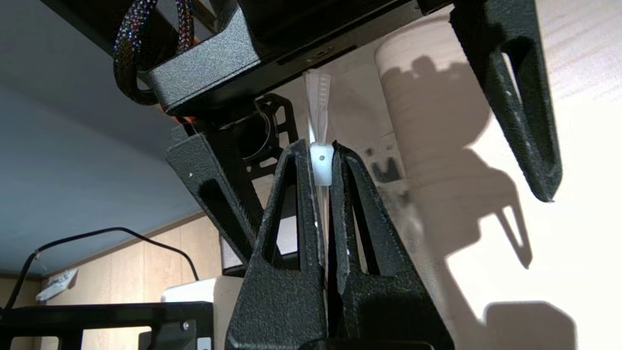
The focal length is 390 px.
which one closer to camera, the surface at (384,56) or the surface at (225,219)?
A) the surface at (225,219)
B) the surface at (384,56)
A
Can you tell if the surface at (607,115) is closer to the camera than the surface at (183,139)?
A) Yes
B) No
B
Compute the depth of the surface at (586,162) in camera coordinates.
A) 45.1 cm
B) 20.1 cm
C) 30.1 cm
C
